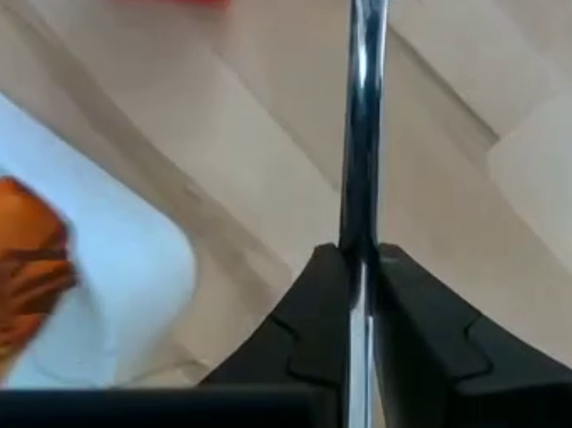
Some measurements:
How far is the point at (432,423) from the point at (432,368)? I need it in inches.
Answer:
My estimate is 0.3 in.
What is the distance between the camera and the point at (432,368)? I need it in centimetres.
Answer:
Looks like 6.9 cm.
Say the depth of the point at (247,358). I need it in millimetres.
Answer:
It's about 68 mm away.
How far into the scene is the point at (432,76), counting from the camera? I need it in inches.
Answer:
7.6 in from the camera.
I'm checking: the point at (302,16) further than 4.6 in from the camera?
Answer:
yes
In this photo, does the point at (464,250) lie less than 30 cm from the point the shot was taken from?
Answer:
yes
